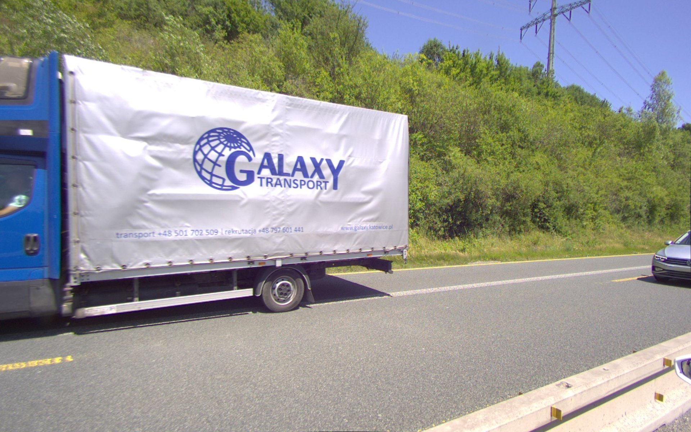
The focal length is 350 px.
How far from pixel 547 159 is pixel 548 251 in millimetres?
8897

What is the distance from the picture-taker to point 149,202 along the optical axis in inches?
185

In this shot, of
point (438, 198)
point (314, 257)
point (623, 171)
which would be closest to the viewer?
point (314, 257)

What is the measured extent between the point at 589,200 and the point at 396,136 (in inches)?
953

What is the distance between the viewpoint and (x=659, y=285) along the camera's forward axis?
334 inches

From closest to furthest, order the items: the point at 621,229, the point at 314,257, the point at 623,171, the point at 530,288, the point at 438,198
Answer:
the point at 314,257, the point at 438,198, the point at 530,288, the point at 621,229, the point at 623,171

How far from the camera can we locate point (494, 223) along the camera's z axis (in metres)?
19.1

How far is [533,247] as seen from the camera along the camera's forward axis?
1569 cm

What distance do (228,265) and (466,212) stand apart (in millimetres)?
13922

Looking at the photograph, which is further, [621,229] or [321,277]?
[621,229]

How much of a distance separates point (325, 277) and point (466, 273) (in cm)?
509

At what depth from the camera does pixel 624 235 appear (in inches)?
949

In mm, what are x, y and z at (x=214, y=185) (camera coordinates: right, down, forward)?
(-1799, -423, 4757)

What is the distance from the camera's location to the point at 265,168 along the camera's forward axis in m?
5.14

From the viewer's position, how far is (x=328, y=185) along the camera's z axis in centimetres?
571

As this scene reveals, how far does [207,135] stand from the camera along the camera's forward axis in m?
4.70

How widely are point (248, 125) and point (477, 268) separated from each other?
26.6ft

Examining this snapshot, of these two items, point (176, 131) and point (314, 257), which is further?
point (314, 257)

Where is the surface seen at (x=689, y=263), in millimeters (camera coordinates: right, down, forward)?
(9134, 1148, 9472)

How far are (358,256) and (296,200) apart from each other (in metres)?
1.40

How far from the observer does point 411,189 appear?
658 cm

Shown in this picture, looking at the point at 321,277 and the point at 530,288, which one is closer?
the point at 321,277

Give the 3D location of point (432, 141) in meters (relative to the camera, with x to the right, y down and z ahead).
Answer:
(1.61, -1.42, 6.79)
